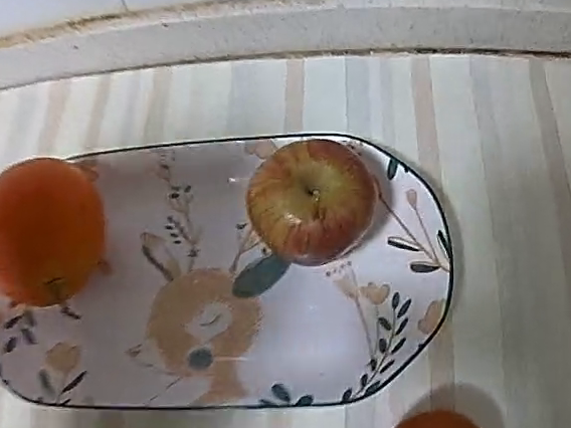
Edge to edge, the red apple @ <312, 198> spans 2.4 inches.
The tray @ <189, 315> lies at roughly 13.3 inches from the camera.
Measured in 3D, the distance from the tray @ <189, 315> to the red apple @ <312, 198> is 3.9 inches.
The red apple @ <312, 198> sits 11.4 inches from the camera.
